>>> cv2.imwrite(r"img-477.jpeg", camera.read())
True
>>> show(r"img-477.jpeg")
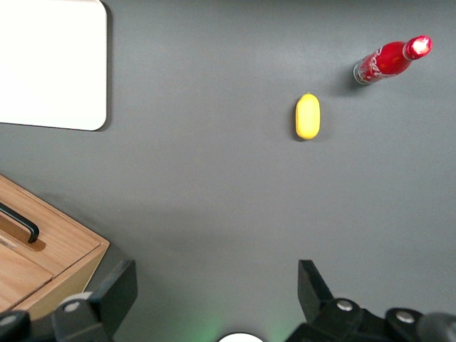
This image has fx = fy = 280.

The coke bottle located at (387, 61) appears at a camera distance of 41.4 cm.
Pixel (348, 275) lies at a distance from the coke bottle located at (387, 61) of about 44.8 cm.
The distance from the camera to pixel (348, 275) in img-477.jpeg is 61.2 cm.
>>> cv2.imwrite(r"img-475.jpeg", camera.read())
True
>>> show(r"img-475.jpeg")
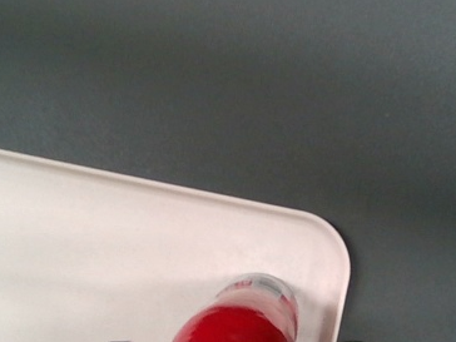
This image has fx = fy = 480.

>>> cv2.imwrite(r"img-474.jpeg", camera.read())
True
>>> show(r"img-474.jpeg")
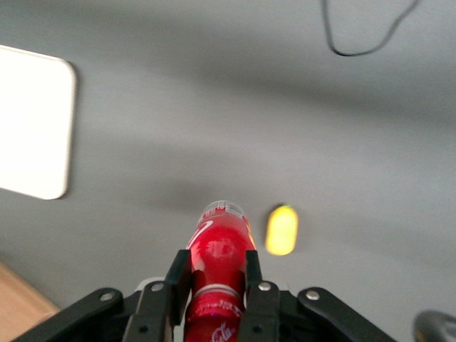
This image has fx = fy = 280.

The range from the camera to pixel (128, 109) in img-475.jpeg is 32.3 cm.
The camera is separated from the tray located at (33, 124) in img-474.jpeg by 51.4 cm.
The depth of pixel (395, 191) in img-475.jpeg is 29.5 cm.
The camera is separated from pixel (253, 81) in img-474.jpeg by 46.0 cm.
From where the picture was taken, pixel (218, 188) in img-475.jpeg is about 30.9 cm away.
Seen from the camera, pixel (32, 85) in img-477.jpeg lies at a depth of 58.1 cm.
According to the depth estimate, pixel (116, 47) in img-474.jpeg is 47.3 cm from the camera.
